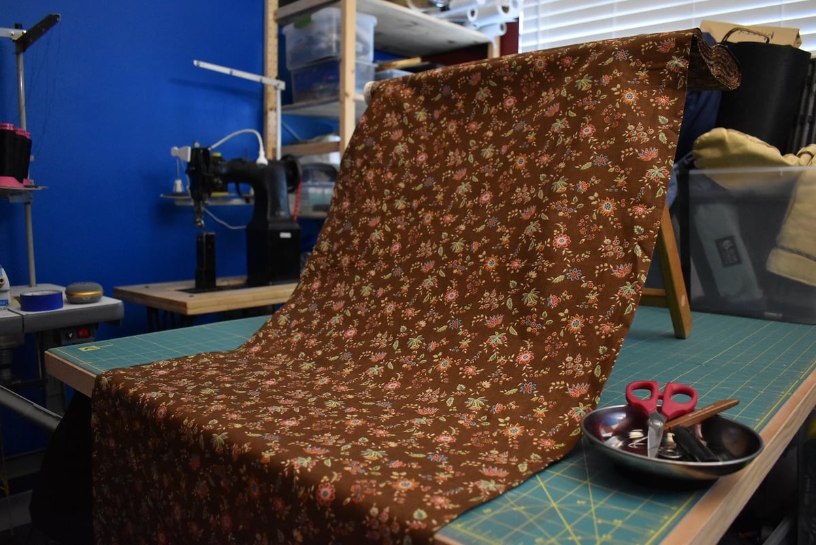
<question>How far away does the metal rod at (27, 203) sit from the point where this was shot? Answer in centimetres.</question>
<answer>It's 202.9 cm away.</answer>
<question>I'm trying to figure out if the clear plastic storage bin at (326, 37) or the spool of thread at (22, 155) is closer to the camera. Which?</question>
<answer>The spool of thread is closer.</answer>
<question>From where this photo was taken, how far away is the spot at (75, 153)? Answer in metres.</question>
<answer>I'd say 2.283 m.</answer>
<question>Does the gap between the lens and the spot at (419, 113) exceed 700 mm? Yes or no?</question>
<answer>Yes.</answer>
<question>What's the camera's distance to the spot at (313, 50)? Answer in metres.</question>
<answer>It's roughly 2.631 m from the lens.</answer>
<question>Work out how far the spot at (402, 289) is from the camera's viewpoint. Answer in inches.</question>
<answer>Maybe 61.4 in.</answer>
